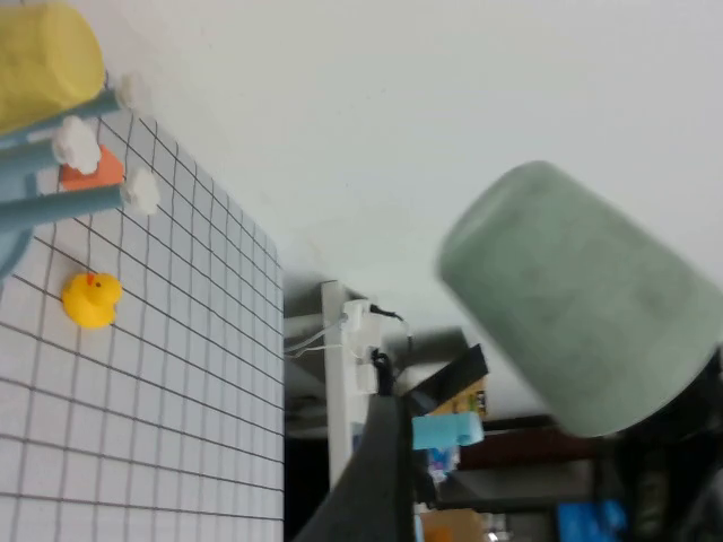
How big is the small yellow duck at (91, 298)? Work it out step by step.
Real size: about 4.4 cm
Edges: (91, 273), (91, 328)
Apparent size = 328 - 273 = 55 px
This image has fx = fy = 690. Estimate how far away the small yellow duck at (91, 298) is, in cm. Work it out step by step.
Depth = focal length * real size / apparent size = 690 * 4.4 / 55 = 55.2 cm
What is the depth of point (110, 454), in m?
0.571
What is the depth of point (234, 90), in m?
0.737
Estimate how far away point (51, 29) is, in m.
0.403
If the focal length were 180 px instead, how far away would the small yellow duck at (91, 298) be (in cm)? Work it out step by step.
Depth = focal length * real size / apparent size = 180 * 4.4 / 55 = 14.4 cm
